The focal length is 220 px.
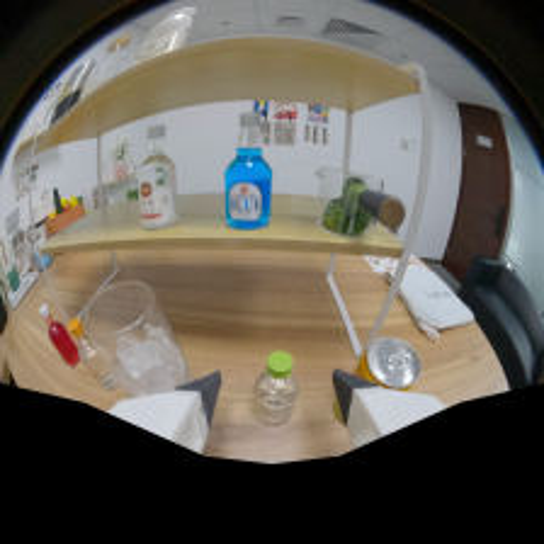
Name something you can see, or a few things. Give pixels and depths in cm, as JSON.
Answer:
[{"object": "gold-coloured drink can", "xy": [389, 363], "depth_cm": 13.4}, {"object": "light wooden shelf", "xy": [207, 234], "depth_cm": 16.3}, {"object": "dark green bottle", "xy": [355, 210], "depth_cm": 15.3}, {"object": "wooden table", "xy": [268, 304], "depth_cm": 33.9}, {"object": "green cap", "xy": [280, 363], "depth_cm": 13.5}, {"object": "label", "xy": [154, 188], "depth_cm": 15.0}]

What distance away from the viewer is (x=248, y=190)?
0.502 ft

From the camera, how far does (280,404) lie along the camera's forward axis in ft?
0.46

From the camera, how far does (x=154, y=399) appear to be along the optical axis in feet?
0.24

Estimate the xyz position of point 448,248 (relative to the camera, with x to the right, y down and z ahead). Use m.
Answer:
(2.392, -0.335, 2.115)

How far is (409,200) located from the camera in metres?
1.87

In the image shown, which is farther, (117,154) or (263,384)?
(117,154)

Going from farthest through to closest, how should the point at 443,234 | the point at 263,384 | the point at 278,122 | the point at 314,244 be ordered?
the point at 443,234 → the point at 278,122 → the point at 314,244 → the point at 263,384

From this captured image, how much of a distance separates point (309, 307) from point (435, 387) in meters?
0.24

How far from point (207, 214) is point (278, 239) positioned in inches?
3.76

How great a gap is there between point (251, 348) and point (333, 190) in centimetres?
20.8

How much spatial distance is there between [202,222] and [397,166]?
7.428 feet

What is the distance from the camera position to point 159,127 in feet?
0.43

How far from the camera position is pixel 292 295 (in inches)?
14.28

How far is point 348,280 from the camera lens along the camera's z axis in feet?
1.35

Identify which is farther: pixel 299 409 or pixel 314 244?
pixel 299 409

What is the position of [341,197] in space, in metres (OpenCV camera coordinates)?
(0.055, -0.060, 0.154)

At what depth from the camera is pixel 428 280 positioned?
0.39 meters
